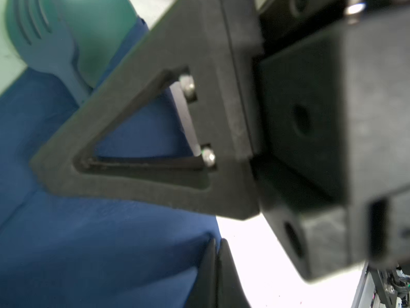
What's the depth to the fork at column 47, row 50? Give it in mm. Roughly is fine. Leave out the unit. 77
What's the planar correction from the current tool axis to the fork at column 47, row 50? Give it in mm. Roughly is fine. left: 75; up: 90
